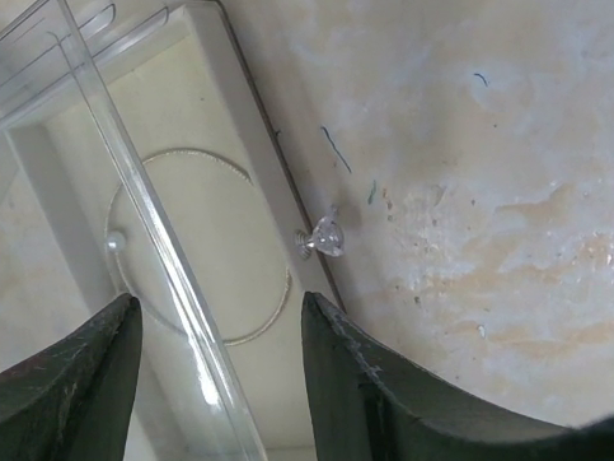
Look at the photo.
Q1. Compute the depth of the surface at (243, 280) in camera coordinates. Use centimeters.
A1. about 29.4 cm

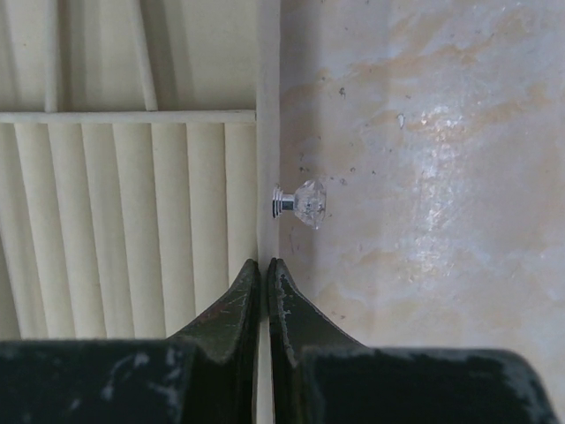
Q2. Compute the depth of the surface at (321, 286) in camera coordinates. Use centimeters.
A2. about 20.9 cm

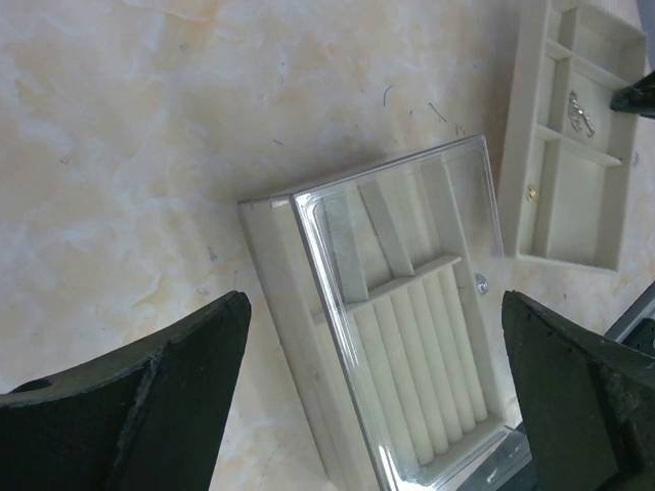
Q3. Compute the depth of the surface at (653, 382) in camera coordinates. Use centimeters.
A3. about 6.8 cm

